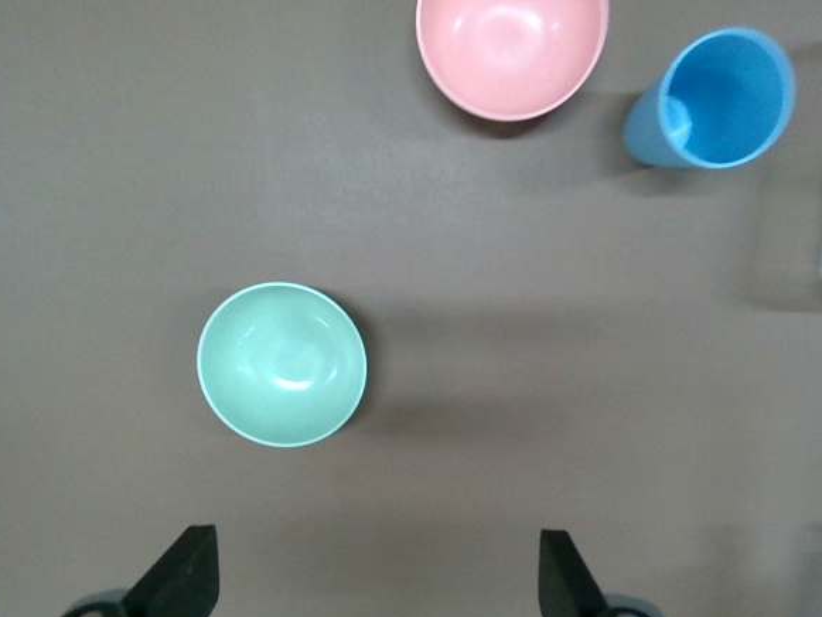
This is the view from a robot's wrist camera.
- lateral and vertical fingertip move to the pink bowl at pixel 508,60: Right: 8.3 cm; up: 24.7 cm.
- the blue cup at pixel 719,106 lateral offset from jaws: Right: 23.4 cm.
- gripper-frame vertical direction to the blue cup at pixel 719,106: Up.
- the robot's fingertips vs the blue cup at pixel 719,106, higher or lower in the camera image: Lower.
